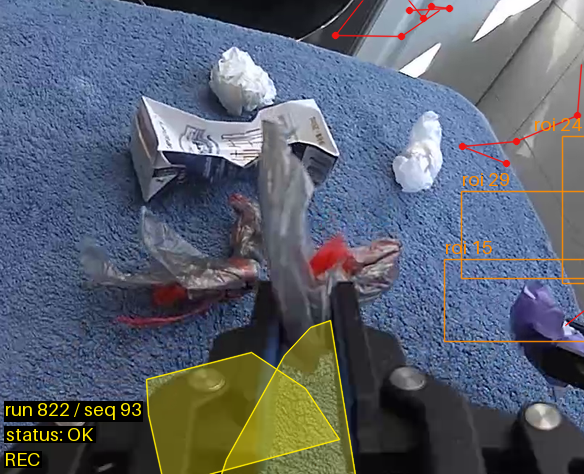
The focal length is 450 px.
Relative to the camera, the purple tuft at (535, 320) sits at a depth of 8.2 inches.
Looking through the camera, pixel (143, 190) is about 9.6 inches away.
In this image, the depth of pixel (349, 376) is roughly 3.4 inches.
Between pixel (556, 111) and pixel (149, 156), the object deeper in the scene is pixel (556, 111).
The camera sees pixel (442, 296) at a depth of 11.9 inches.
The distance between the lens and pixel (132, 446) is 2.7 inches.
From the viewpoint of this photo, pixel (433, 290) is 11.9 inches away.
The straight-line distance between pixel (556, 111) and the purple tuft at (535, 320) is 34.4 inches.
